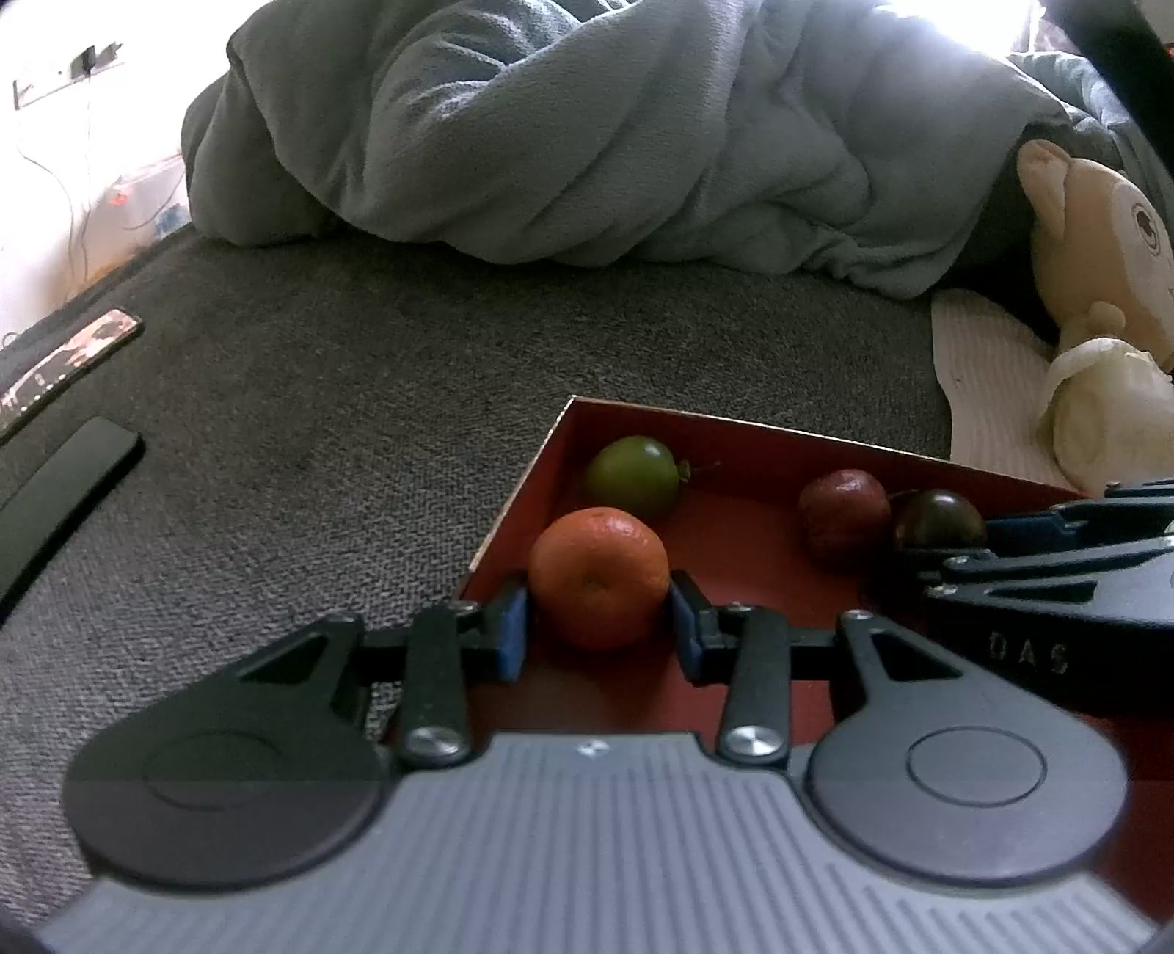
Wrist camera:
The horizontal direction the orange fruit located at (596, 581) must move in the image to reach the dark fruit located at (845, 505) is right.
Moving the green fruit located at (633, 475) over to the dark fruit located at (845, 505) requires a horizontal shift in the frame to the right.
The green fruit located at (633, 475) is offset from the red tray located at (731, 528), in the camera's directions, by 4 cm left, 2 cm up and 1 cm back.
